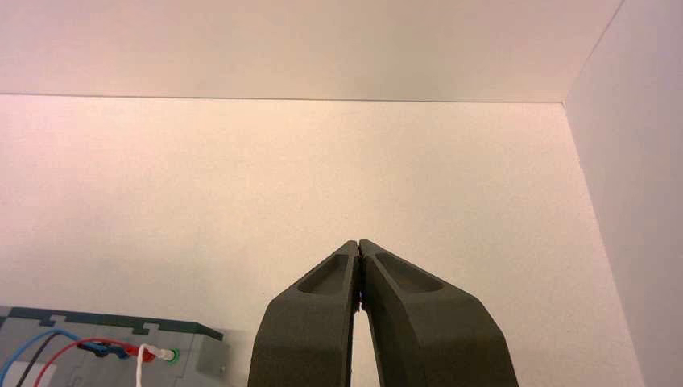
**Need to know how much deeper point (555, 123) is than point (625, 354).**
147 mm.

**Let me know the depth of point (20, 234).**
495 mm.

**dist point (555, 123) to point (625, 354)?**
311 mm.

**What's the camera depth reading for point (427, 23)?**
432 mm.

**What depth would a depth sensor at the camera report for point (76, 96)?**
638 mm.

**What's the depth to point (538, 314)?**
385 mm.

**How far is point (18, 33) from me, looking through this camera?**
525 mm.

**Using depth, how far is point (427, 23) from point (18, 33)?**
614 mm.

